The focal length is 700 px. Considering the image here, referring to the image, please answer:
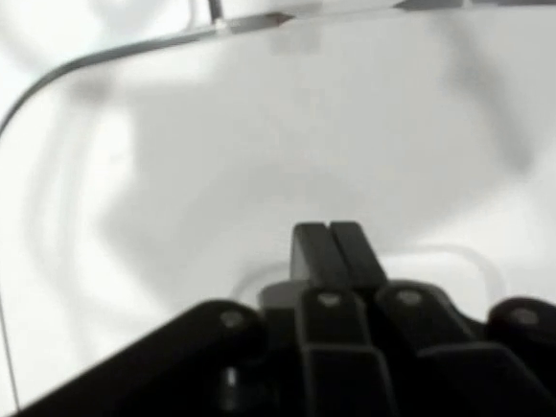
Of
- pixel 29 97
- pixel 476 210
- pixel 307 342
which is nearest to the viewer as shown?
pixel 307 342

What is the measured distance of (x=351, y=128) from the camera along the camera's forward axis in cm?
24.3

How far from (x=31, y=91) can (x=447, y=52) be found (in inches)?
5.52

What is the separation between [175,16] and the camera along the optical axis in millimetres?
230

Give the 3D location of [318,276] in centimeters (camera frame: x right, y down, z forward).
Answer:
(0.8, 1.4, 14.2)

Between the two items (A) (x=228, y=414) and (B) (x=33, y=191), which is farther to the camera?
(B) (x=33, y=191)

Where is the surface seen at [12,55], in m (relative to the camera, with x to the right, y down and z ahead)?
(-0.089, -0.052, 0.228)

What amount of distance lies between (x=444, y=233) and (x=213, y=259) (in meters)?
0.082

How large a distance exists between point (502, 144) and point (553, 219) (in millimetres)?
34

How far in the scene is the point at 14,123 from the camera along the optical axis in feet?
0.760

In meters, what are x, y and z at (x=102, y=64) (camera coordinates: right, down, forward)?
(-0.059, -0.048, 0.229)

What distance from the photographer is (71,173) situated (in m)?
0.237

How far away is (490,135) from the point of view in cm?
24.9

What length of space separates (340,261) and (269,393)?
0.123ft

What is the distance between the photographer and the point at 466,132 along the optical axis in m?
0.248

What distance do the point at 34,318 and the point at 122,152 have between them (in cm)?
7.1

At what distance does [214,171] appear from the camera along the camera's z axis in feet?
0.791

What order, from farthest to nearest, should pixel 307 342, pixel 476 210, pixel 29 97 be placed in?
pixel 476 210 > pixel 29 97 > pixel 307 342

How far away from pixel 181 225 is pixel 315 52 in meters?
0.075

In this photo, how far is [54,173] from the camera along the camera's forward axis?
0.777 ft

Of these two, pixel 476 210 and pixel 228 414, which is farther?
pixel 476 210

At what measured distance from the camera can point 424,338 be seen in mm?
118
